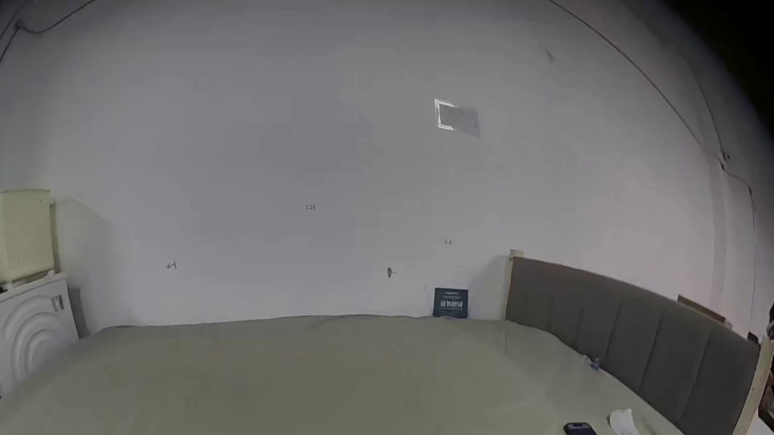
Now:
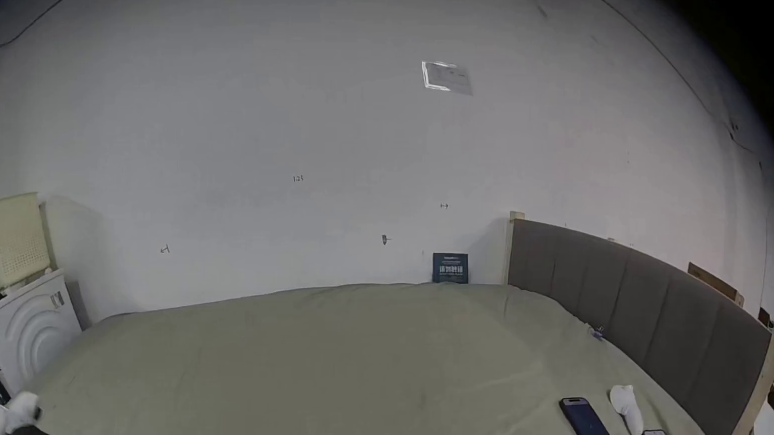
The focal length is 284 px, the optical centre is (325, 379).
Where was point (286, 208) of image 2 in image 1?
[296, 235]
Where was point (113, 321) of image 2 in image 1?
[112, 332]
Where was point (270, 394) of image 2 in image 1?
[282, 413]
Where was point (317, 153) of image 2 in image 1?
[330, 183]
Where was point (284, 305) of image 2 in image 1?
[289, 330]
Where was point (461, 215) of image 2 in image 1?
[462, 252]
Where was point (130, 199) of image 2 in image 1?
[141, 210]
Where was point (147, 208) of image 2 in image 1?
[157, 221]
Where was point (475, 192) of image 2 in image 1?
[477, 230]
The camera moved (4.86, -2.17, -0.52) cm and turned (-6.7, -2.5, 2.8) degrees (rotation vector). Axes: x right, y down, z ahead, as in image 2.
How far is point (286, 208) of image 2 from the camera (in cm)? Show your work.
In image 1: (296, 235)
Lens distortion: too large to triangulate
Depth ≈ 101.2 cm
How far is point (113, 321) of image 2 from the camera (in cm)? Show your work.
In image 1: (112, 332)
Lens distortion: too large to triangulate
Depth ≈ 107.1 cm
